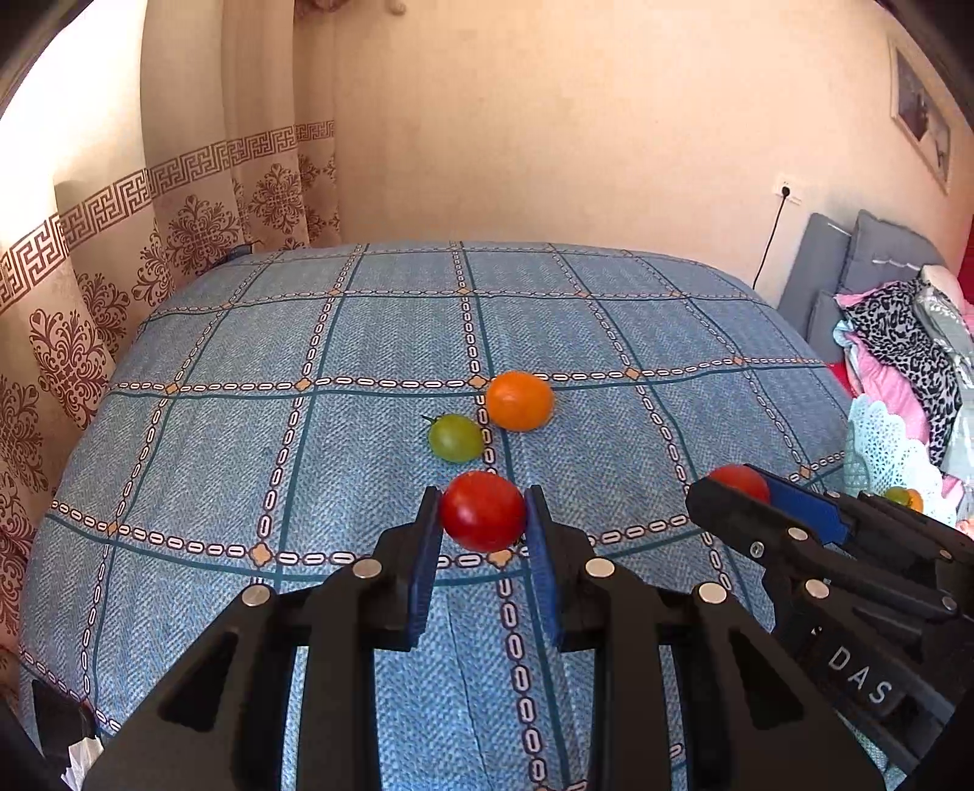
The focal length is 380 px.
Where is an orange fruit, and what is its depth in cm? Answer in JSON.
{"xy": [518, 399], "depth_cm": 22.2}
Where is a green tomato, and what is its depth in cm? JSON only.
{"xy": [455, 435], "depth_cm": 20.8}
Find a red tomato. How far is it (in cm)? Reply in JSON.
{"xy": [481, 509], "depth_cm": 10.7}
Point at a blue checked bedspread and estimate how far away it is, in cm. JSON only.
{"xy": [255, 437], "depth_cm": 21.4}
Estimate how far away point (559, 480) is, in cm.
21.4
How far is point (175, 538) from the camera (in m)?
0.152
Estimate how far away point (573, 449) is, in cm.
23.2
